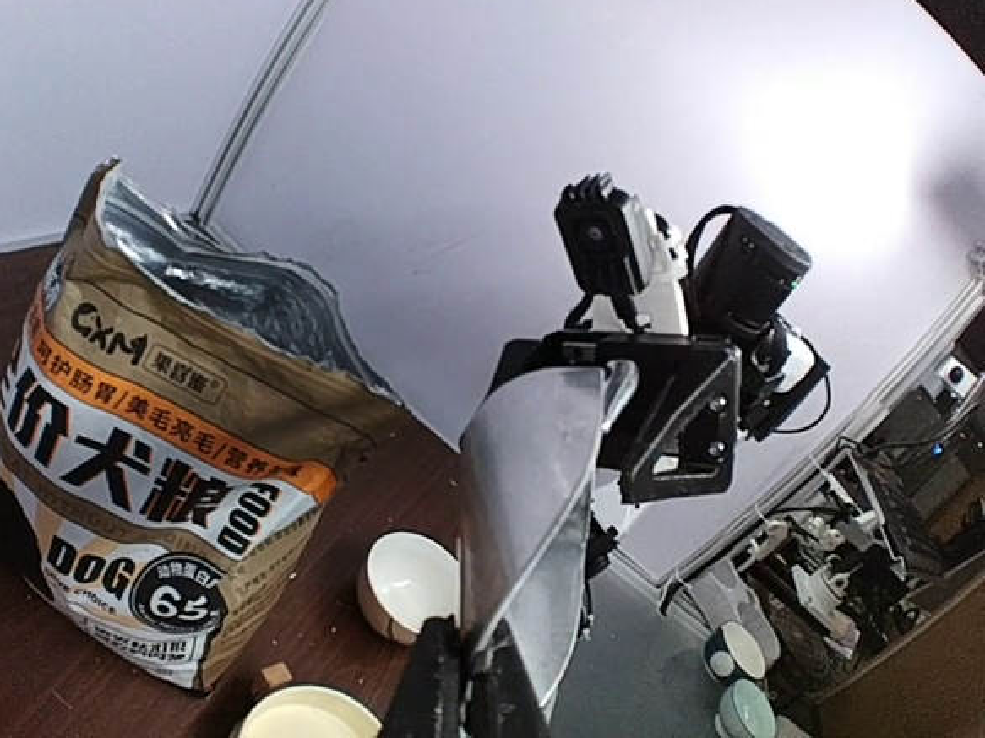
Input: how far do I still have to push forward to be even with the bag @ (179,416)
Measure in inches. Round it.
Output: 6 inches.
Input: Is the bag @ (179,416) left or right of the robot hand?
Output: Left.
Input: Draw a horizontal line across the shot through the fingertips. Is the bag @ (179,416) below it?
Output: No.
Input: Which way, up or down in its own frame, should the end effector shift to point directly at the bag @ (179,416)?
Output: Down.
